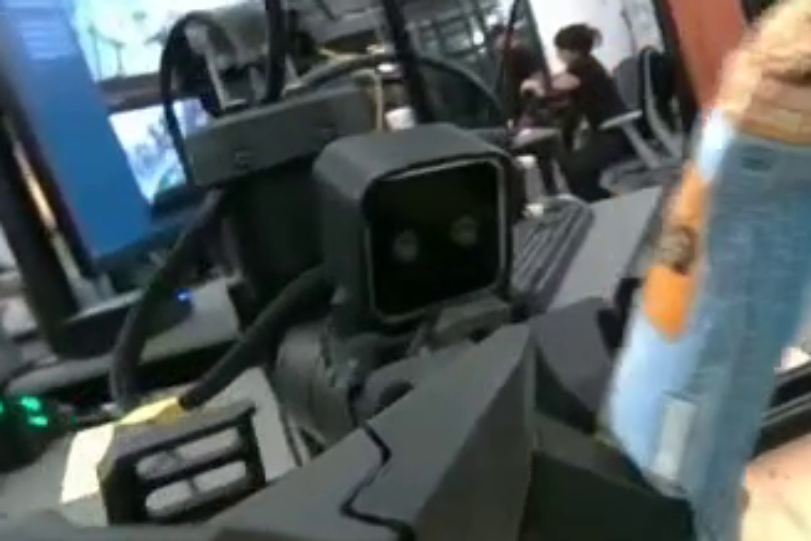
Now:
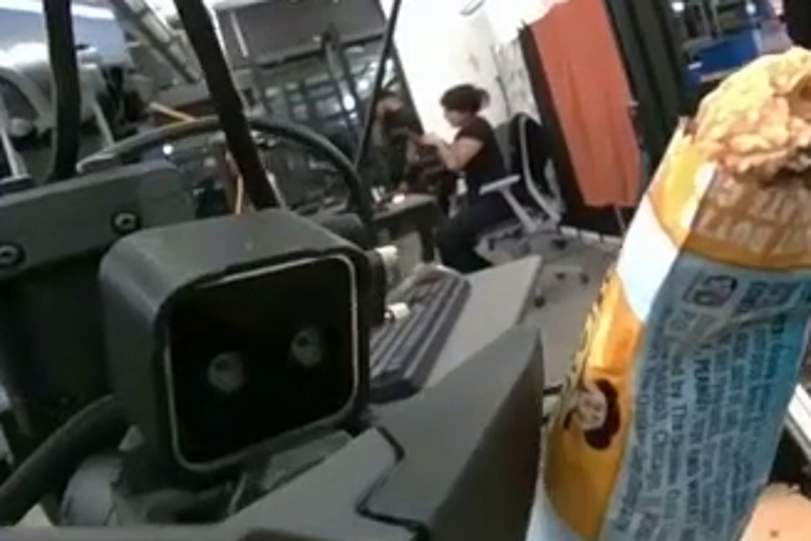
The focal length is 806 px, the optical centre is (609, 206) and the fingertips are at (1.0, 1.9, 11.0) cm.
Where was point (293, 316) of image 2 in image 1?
[456, 205]
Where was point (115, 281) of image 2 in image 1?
[326, 176]
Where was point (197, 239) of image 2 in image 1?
[383, 144]
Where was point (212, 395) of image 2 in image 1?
[398, 263]
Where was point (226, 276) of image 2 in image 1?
[407, 172]
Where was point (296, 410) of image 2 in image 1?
[460, 281]
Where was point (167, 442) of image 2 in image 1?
[366, 299]
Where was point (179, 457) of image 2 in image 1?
[376, 311]
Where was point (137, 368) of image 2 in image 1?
[346, 241]
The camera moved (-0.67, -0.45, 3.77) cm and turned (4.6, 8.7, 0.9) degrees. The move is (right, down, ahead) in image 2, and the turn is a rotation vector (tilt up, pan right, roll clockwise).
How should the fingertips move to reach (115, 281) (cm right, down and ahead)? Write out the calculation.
In image 1: (326, 176)
Lens distortion: small
Without the rotation = (326, 176) rotated by (-4.6, -8.7, -0.9) degrees = (179, 247)
Parallax in x = 179 - 115 = 64 px
Pixels from centre = 179 - 609 = -430 px
Depth = (focal length * move right - pixels from centre * move ahead) / parallax = (806 * (-0.67) - (-430) * 3.77) / 64 = (-540.02 - (-1621.1)) / 64 = 1081.08 / 64 = 16.9 cm
Right of the camera = (x - centre x) * depth / focal length = (115 - 609) * 16.9 / 806 = -10.4 cm
Down from the camera = (y - centre y) * depth / focal length = (281 - 206) * 16.9 / 806 = 1.6 cm
Offset = (right, down, depth) - fingertips = (-10.4, 1.6, 16.9) - (1.0, 1.9, 11.0) = (-11.4, -0.3, 5.9) cm
Would closing now pinch that exact spot? no
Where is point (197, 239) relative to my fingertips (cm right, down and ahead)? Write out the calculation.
In image 1: (383, 144)
Lens distortion: small
Without the rotation = (383, 144) rotated by (-4.6, -8.7, -0.9) degrees = (244, 212)
Parallax in x = 244 - 197 = 47 px
Pixels from centre = 244 - 609 = -365 px
Depth = (focal length * move right - pixels from centre * move ahead) / parallax = (806 * (-0.67) - (-365) * 3.77) / 47 = (-540.02 - (-1376.05)) / 47 = 836.03 / 47 = 17.8 cm
Right of the camera = (x - centre x) * depth / focal length = (197 - 609) * 17.8 / 806 = -9.1 cm
Down from the camera = (y - centre y) * depth / focal length = (239 - 206) * 17.8 / 806 = 0.7 cm
Offset = (right, down, depth) - fingertips = (-9.1, 0.7, 17.8) - (1.0, 1.9, 11.0) = (-10.1, -1.2, 6.8) cm
Would closing now pinch that exact spot? no
